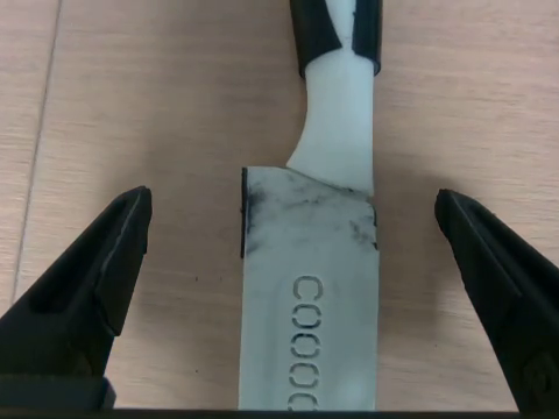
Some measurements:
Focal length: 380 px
dist point [301, 210] to point [483, 348]? [inches]
I get 3.1 inches.
Estimate, in the real 3D scene, the distance from point [40, 325] to point [79, 176]. [inches]
roughly 3.1 inches
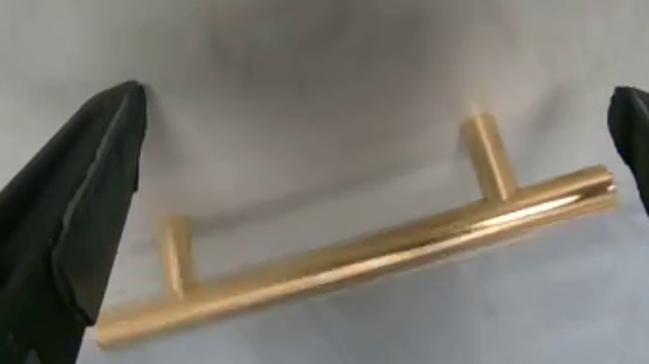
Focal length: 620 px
dist point [469, 302] to point [462, 311]? [inches]
I get 0.5 inches.
Estimate, in the real 3D scene, the distance from point [295, 345] to point [600, 249]. [inches]
roughly 12.2 inches
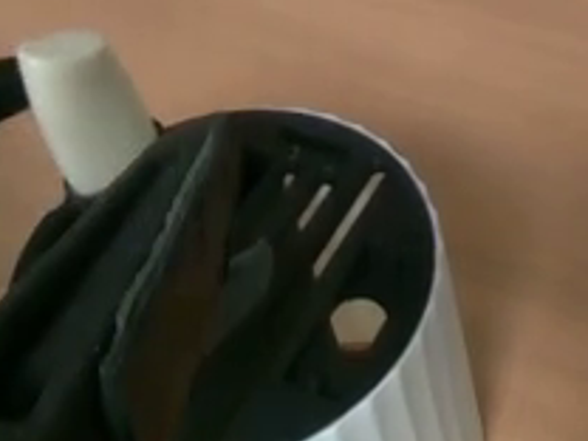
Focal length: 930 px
dist point [521, 207] to point [453, 1]? [inches]
I get 7.9 inches.
Estimate, in the real 3D scene, the distance from point [484, 12] to point [383, 35]. [inches]
roughly 3.0 inches
